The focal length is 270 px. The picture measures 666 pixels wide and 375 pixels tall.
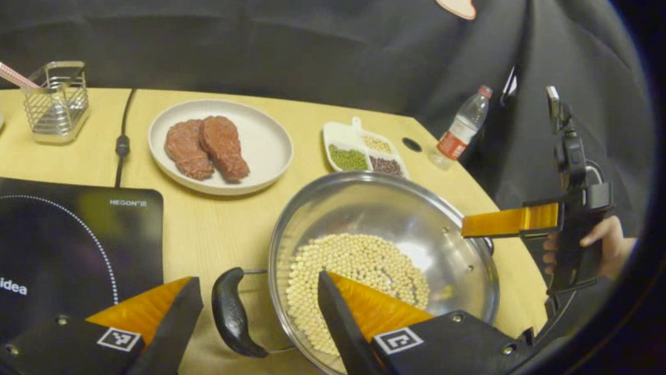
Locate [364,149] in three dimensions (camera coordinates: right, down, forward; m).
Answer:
(0.062, -0.081, 0.500)

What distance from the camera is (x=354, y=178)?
299 millimetres

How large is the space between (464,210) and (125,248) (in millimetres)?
568

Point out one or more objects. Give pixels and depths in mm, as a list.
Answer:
- pot (394, 223): 339 mm

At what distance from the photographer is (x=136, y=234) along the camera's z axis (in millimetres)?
181

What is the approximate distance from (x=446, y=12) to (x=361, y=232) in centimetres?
74.5

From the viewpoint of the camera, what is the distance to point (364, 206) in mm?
323

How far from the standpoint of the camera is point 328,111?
0.603 meters

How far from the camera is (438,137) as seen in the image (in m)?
0.923

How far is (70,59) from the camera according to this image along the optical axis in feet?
0.834

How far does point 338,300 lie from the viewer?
0.129 metres

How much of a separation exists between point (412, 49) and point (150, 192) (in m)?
0.731

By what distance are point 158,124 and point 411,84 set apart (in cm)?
69.2

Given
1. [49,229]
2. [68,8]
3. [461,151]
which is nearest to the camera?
[49,229]

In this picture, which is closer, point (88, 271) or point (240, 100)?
point (88, 271)

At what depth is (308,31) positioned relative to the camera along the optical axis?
0.476 meters

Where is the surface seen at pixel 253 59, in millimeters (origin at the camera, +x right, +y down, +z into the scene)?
(-155, -306, 474)

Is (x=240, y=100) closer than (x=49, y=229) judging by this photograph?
No
